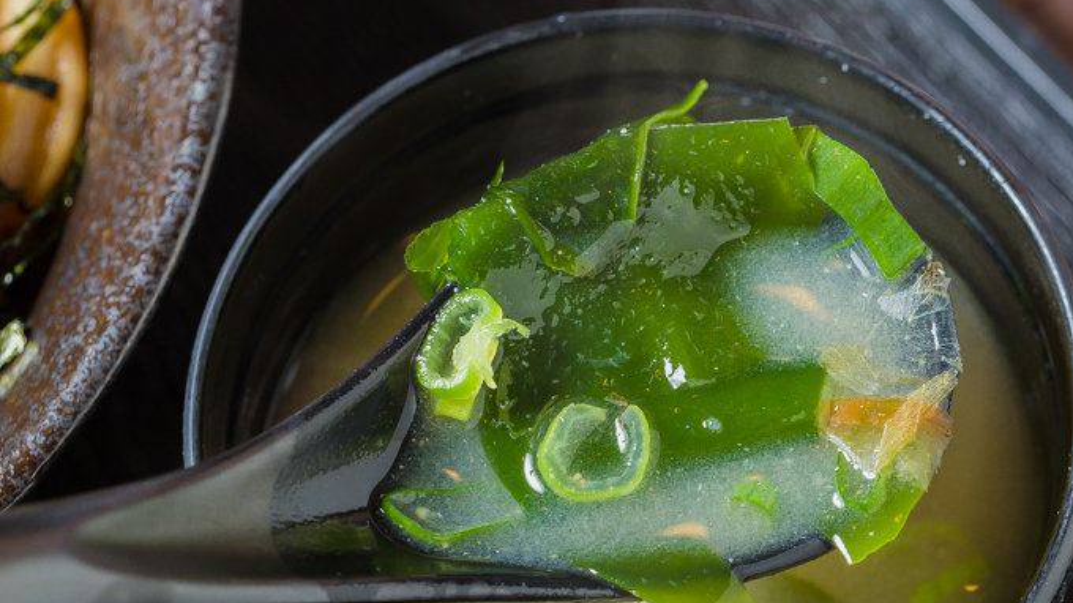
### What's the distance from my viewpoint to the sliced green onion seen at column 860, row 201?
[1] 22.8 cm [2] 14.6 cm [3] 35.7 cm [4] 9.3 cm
1

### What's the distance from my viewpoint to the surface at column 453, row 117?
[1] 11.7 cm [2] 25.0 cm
2

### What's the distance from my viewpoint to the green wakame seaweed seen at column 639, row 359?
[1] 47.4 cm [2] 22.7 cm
2

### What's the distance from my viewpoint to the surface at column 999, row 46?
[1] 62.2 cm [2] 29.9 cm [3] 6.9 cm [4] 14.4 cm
2

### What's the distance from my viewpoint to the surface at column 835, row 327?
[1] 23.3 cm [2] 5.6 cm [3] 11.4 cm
1

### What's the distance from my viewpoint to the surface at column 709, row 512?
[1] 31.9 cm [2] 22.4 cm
2

